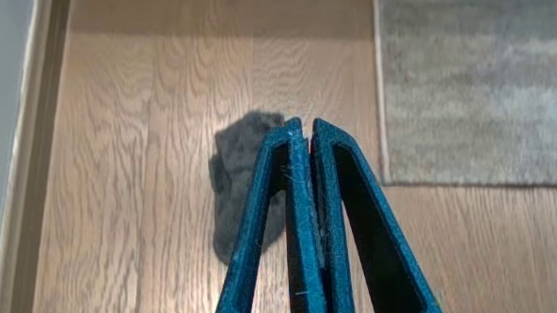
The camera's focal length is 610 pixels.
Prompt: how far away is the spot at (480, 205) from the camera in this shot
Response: approximately 73.6 cm

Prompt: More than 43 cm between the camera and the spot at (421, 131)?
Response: yes

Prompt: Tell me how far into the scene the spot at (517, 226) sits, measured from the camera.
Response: approximately 73.1 cm

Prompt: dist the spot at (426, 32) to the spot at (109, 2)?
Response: approximately 40.8 cm

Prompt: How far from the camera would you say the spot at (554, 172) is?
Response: approximately 74.4 cm

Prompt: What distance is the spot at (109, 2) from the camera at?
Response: approximately 79.8 cm

